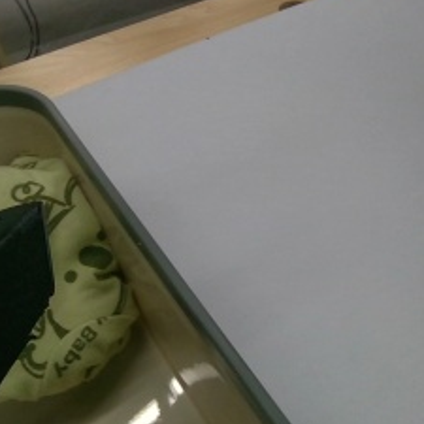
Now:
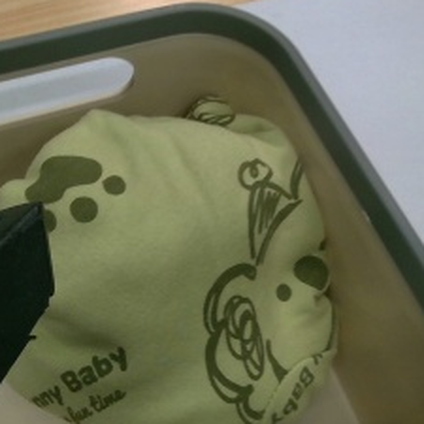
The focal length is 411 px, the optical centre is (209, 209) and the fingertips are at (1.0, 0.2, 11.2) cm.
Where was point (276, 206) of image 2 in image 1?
[50, 212]
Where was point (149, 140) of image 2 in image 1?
out of view
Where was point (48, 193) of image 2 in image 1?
out of view
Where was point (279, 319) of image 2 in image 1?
[66, 295]
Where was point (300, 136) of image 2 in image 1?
[69, 161]
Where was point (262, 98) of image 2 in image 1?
[51, 143]
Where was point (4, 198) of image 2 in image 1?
out of view
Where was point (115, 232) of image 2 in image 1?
out of view
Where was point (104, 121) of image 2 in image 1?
out of view
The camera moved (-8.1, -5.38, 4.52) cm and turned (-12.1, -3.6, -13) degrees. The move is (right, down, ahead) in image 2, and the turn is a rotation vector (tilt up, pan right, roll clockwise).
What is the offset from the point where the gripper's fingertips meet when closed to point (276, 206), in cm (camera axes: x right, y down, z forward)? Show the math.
Match in image 1: (50, 212)
Lens distortion: small
Without the rotation = (50, 212) rotated by (12.1, 3.6, 13) degrees = (88, 92)
Shift in x = 88 - 276 = -188 px
Pixels from centre = 88 - 209 = -121 px
Depth = (focal length * move right - pixels from centre * move ahead) / shift = (411 * (-8.1) - (-121) * 4.52) / (-188) = (-3329.1 - (-546.92)) / (-188) = -2782.18 / (-188) = 14.8 cm
Right of the camera = (x - centre x) * depth / focal length = (276 - 209) * 14.8 / 411 = 2.4 cm
Down from the camera = (y - centre y) * depth / focal length = (206 - 209) * 14.8 / 411 = -0.1 cm
From the fingertips = (right, down, depth) - fingertips = (2.4, -0.1, 14.8) - (1.0, 0.2, 11.2) = (1.4, -0.3, 3.6) cm
Between the fingers? no
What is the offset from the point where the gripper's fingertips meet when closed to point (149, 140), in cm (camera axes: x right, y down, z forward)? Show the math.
Match in image 1: out of view, so can't triangulate
Depth ~ 13.9 cm
Right of the camera = (x - centre x) * depth / focal length = (149 - 209) * 13.9 / 411 = -2.0 cm
Down from the camera = (y - centre y) * depth / focal length = (140 - 209) * 13.9 / 411 = -2.3 cm
From the fingertips = (right, down, depth) - fingertips = (-2.0, -2.3, 13.9) - (1.0, 0.2, 11.2) = (-3.0, -2.5, 2.7) cm
Between the fingers? no
